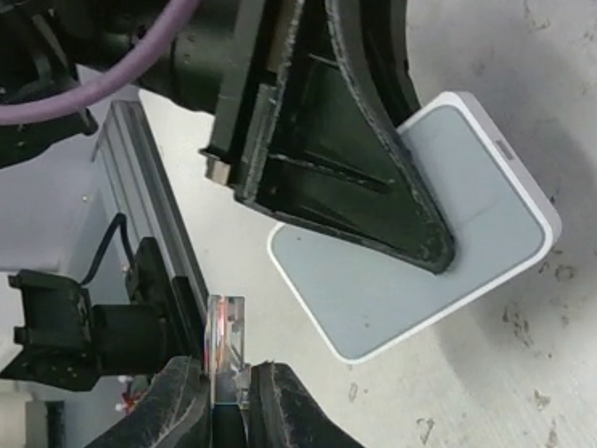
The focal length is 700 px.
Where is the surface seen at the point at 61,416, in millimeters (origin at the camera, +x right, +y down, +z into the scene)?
(-303, 246, 856)

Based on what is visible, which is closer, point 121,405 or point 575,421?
point 575,421

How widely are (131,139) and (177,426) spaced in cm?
65.6

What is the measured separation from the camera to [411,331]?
11.17 inches

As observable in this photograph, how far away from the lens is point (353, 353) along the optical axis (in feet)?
0.965

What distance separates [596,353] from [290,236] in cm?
13.3

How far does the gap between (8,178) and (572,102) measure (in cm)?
66.0

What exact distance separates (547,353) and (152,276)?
0.405m

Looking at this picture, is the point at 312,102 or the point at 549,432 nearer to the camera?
the point at 312,102

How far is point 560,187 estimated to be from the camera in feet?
1.018

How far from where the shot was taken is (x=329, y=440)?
0.307 ft

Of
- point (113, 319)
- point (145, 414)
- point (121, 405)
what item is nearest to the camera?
point (145, 414)

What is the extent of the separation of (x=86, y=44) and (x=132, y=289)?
15.31 inches

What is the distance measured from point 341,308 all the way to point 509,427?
0.099 meters

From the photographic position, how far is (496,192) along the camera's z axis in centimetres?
25.9

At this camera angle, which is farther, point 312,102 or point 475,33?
point 475,33

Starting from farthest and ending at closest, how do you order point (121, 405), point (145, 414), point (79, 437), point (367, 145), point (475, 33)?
point (79, 437)
point (121, 405)
point (475, 33)
point (367, 145)
point (145, 414)

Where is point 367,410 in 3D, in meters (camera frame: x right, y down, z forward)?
(0.039, 0.106, 0.396)

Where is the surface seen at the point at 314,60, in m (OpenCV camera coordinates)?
(0.005, -0.059, 0.264)

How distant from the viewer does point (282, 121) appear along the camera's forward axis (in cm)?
27.1

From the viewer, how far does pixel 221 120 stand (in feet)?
0.906

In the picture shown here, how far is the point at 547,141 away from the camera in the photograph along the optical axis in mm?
318

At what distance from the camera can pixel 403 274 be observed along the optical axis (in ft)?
0.923
